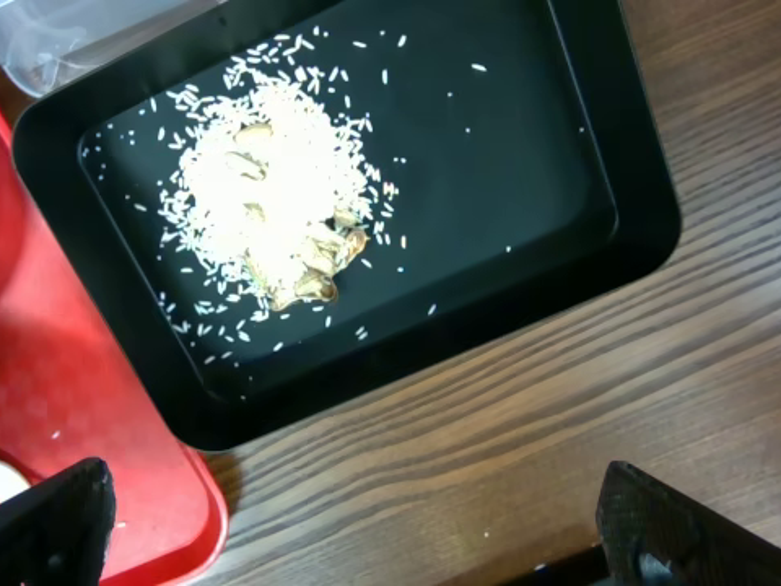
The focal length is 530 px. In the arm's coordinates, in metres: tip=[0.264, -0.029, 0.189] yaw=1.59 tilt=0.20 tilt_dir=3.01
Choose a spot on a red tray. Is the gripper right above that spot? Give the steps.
Red tray: at (25, 368)
Going straight down, the gripper lands at: (346, 274)
Error right in the image: about -0.182 m
Error up in the image: about -0.056 m
Image right, in the arm's axes = (cos(yaw), sin(yaw)) = (cos(1.59), sin(1.59)) = (-0.019, 1.000)
Image up, in the arm's axes = (-sin(yaw), cos(yaw)) = (-1.000, -0.019)
Move = error right * image right + error up * image up = -0.182 * (-0.019, 1.000) + (-0.056) * (-1.000, -0.019) = (0.059, -0.181) m
Goal = tip + move = (0.264, -0.029) + (0.059, -0.181) = (0.323, -0.210) m
Distance to move = sqrt(0.059^2 + (-0.181)^2) = 0.190 m
Lined up (within 0.02 m)? 0.190 >= 0.02, so no
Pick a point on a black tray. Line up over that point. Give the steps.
Black tray: at (539, 220)
Going straight down, the gripper lands at: (346, 274)
Error right in the image: about 0.103 m
Error up in the image: about 0.029 m
Image right, in the arm's axes = (cos(yaw), sin(yaw)) = (cos(1.59), sin(1.59)) = (-0.019, 1.000)
Image up, in the arm's axes = (-sin(yaw), cos(yaw)) = (-1.000, -0.019)
Move = error right * image right + error up * image up = 0.103 * (-0.019, 1.000) + 0.029 * (-1.000, -0.019) = (-0.031, 0.102) m
Goal = tip + move = (0.264, -0.029) + (-0.031, 0.102) = (0.233, 0.073) m
Distance to move = sqrt((-0.031)^2 + 0.102^2) = 0.107 m
Lined up to begin with (within 0.02 m)? 0.107 >= 0.02, so no
